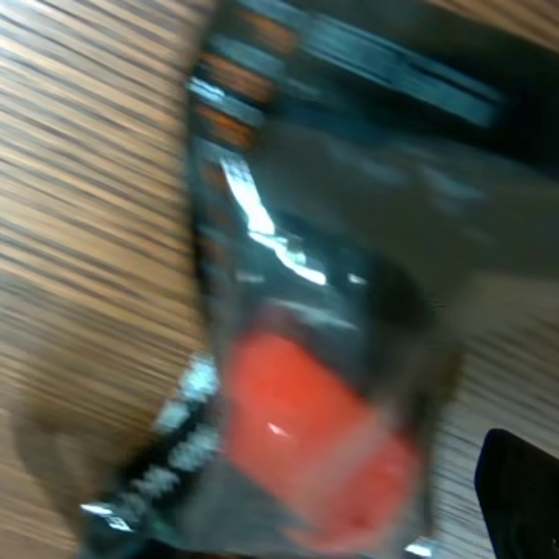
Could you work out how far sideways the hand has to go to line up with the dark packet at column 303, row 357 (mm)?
14 mm right
